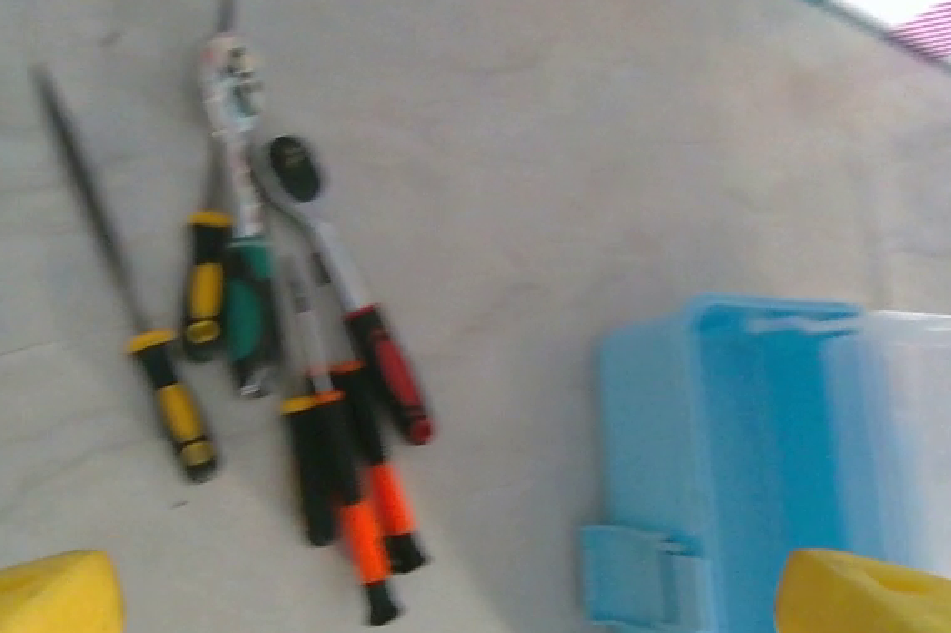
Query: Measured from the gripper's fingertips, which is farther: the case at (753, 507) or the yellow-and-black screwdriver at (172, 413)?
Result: case
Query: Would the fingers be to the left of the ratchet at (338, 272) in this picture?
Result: no
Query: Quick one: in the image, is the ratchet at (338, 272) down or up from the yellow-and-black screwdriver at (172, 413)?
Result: up
